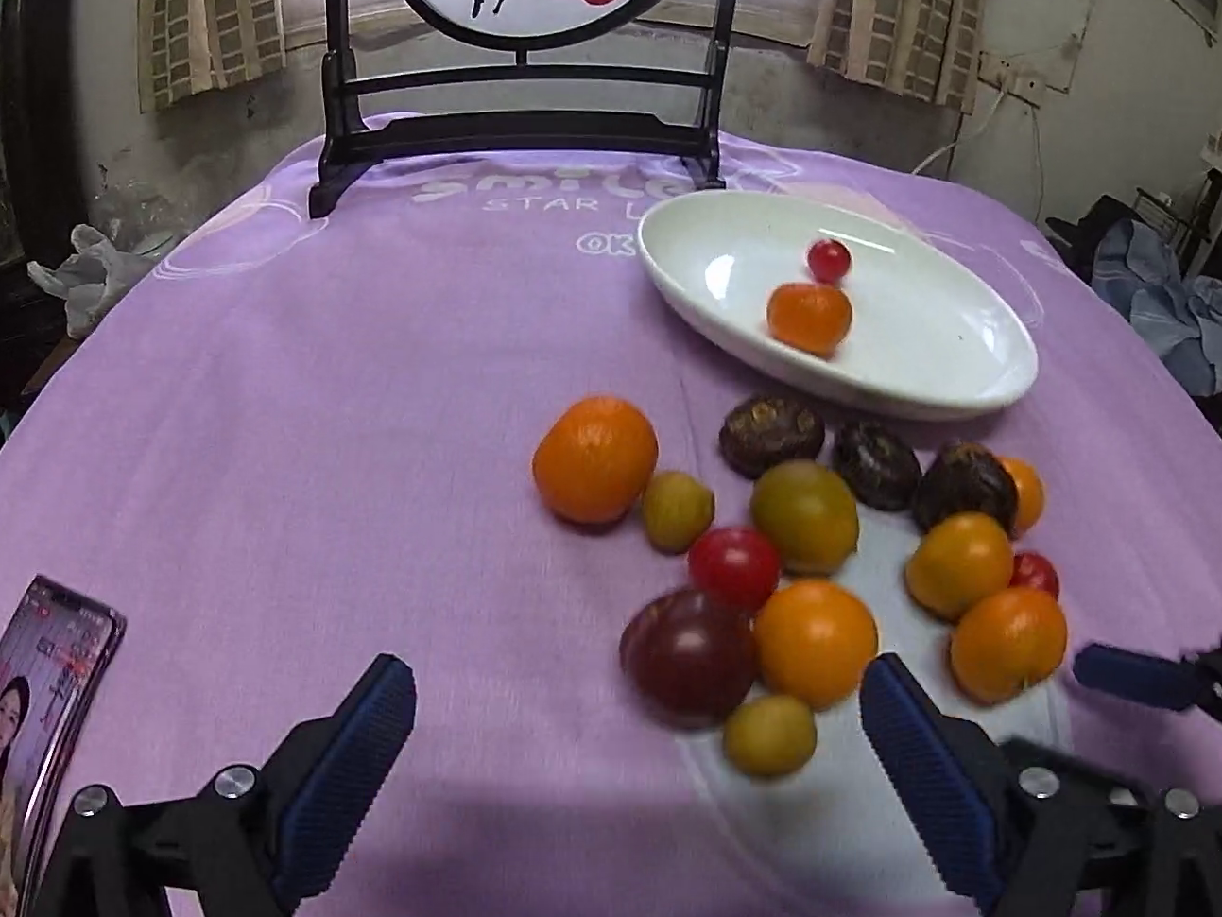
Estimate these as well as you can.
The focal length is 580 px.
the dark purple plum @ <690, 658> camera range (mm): 147
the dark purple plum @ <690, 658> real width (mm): 38
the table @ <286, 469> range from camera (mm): 213
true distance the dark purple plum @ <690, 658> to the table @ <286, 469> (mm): 182
